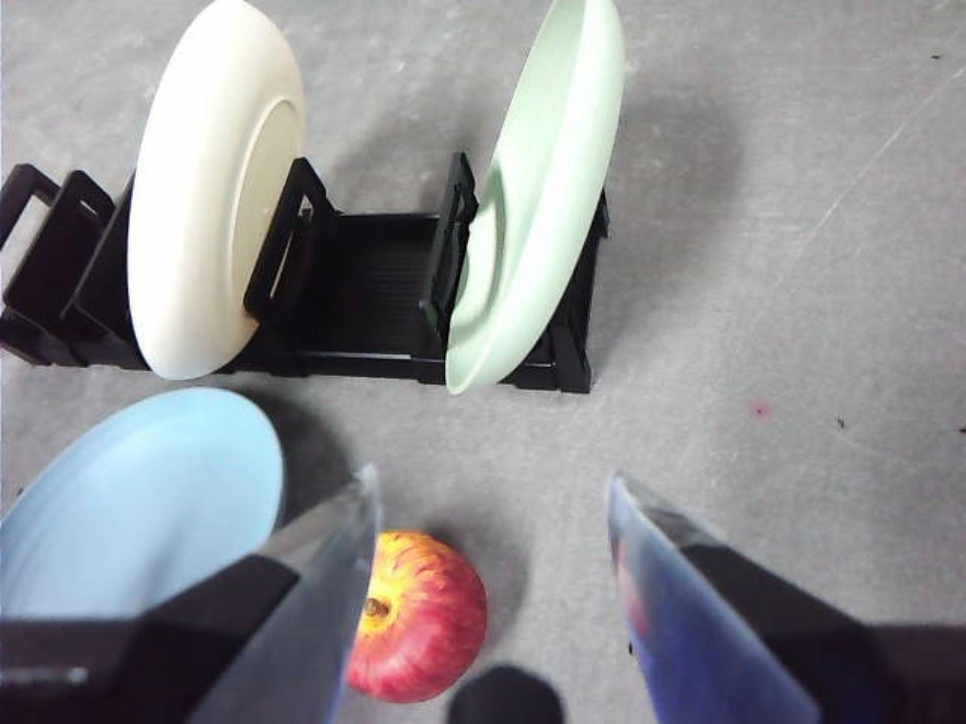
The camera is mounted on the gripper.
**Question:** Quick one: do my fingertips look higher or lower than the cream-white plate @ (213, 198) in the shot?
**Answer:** Lower

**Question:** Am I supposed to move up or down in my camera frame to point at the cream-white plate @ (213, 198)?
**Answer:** Up

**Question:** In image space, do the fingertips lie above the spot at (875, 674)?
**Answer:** Yes

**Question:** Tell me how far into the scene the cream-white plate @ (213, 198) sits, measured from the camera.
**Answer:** Roughly 289 millimetres

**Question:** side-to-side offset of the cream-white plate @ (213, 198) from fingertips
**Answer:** Left by 118 millimetres

